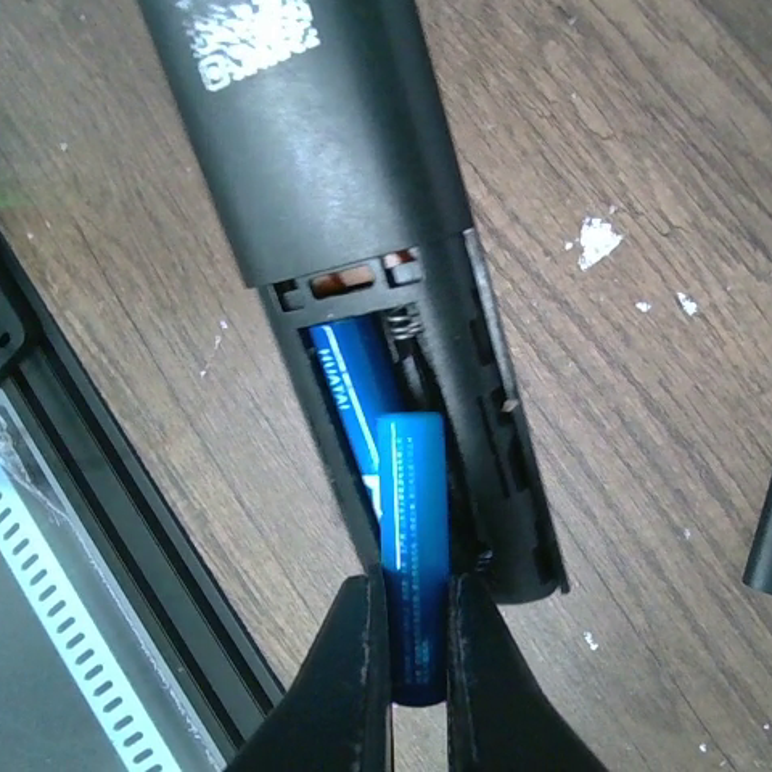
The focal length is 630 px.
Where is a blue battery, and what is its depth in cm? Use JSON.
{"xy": [412, 446], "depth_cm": 9.2}
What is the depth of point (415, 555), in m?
0.091
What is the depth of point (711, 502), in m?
0.249
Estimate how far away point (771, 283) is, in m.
0.234
